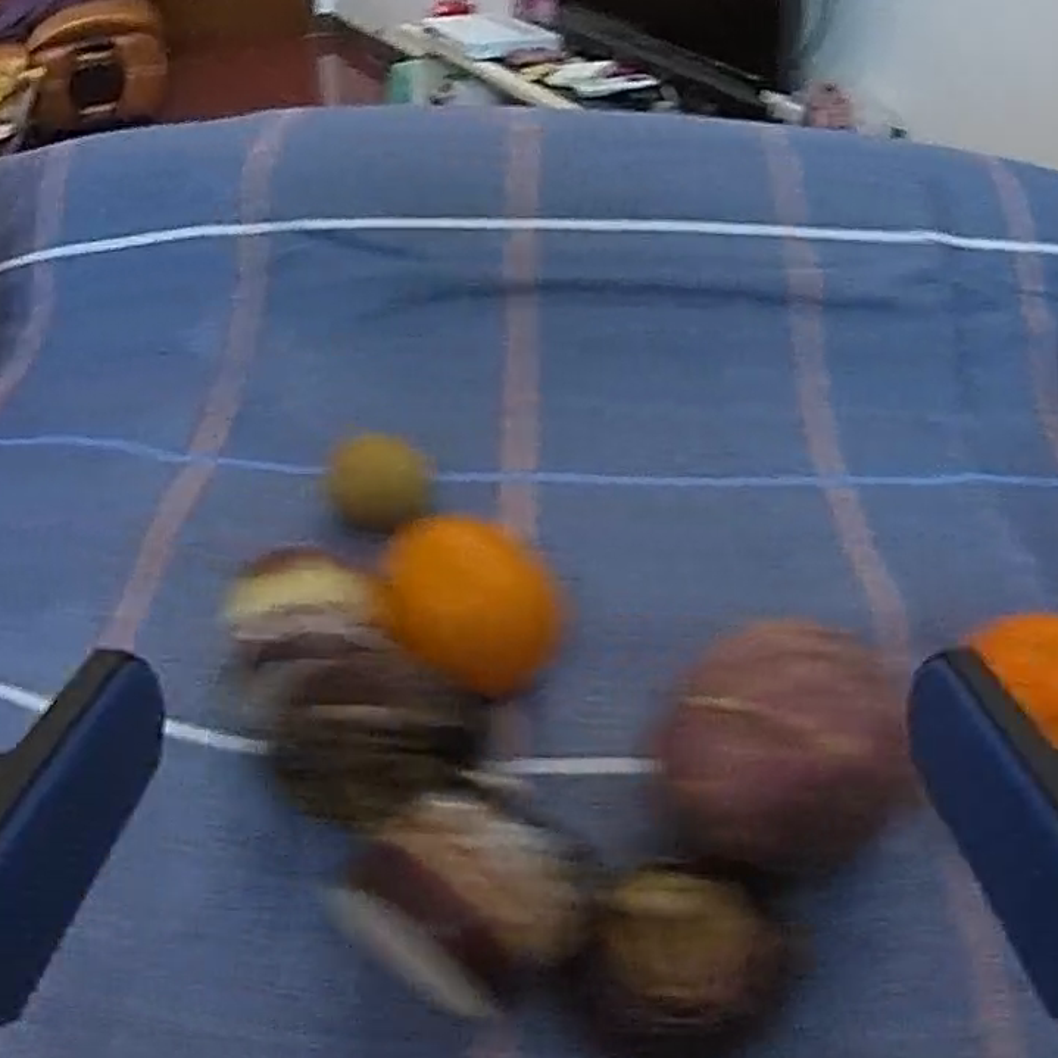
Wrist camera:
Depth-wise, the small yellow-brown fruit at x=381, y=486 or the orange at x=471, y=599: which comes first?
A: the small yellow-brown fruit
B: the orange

B

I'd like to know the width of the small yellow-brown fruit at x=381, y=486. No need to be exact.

3cm

